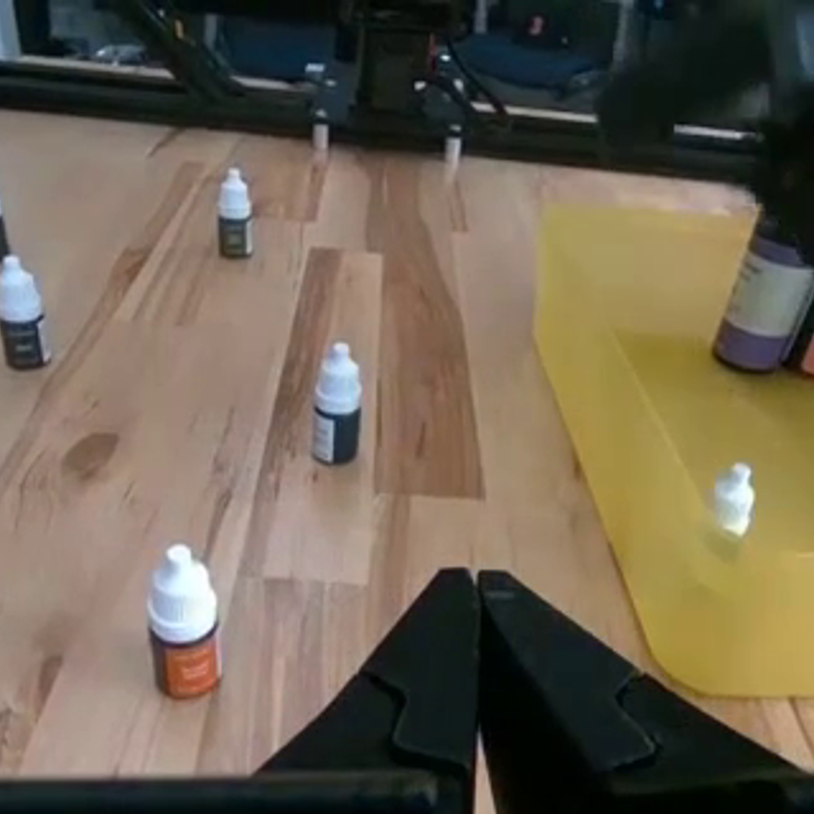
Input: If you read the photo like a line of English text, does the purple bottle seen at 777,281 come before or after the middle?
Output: After.
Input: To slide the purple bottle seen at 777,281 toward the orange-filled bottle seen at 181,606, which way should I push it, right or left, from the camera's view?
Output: Left.
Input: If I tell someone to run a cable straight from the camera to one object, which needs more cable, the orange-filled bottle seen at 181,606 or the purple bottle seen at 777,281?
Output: The purple bottle.
